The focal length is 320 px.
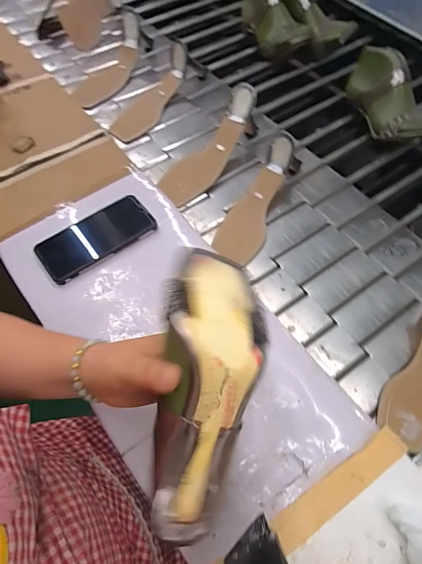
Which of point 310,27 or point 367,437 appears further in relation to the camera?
point 310,27

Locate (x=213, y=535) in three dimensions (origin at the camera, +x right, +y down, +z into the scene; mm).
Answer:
(3, 253, 282)

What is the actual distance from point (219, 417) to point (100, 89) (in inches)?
31.20

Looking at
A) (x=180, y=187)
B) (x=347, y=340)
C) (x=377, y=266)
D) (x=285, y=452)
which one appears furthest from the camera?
(x=180, y=187)

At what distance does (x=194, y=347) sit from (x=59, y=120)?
629 millimetres

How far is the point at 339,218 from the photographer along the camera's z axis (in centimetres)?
56.4

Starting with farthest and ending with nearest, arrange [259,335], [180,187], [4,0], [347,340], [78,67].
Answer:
[4,0]
[78,67]
[180,187]
[347,340]
[259,335]

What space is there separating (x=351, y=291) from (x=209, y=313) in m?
0.33

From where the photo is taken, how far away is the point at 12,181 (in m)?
0.60

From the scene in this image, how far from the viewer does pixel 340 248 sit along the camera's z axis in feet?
1.75

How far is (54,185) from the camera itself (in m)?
0.60

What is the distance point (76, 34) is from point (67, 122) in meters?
0.43

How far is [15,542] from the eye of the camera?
186 millimetres

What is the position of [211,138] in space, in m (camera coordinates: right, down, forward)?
(0.010, -0.257, 0.682)

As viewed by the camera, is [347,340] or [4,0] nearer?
[347,340]

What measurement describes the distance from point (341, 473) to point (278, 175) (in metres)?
0.47

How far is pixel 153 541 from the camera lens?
0.32m

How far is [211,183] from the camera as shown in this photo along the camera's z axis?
2.037ft

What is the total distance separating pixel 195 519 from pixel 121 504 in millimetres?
167

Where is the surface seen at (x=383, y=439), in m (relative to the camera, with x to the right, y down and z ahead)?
(0.187, 0.171, 0.306)

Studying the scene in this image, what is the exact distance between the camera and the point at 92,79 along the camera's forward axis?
2.777 feet

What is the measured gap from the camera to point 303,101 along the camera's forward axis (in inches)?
30.19

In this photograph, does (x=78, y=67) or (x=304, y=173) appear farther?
(x=78, y=67)
